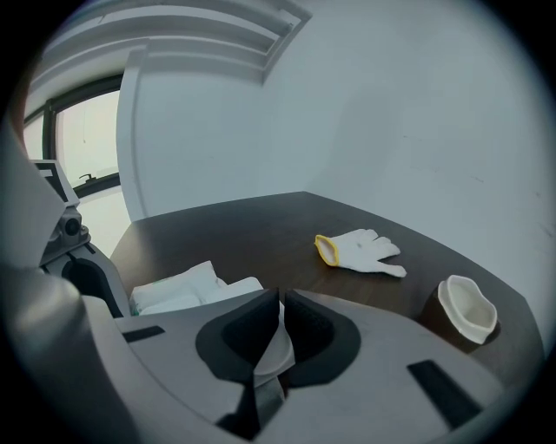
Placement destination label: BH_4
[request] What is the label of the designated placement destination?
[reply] BH_4
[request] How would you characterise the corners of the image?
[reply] Dark and vignetted.
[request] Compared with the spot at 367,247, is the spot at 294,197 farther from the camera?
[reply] yes
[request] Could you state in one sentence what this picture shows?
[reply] The picture shows a wide-angle view past a gripper towards a dark table holding a white glove, a white container and some white material.
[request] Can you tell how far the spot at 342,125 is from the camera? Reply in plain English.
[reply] Maybe 492 mm.
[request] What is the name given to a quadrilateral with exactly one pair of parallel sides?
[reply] It is called a trapezoid, or a trapezium in British usage.
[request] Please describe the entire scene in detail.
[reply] A dark tabletop stands against pale walls, with a window visible on the left. A white glove with a yellow edge, a white cup-like container and some folded white material rest on the table. Grey and black gripper parts occupy the foreground.
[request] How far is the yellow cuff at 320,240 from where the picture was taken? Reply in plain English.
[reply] 238 mm, roughly.
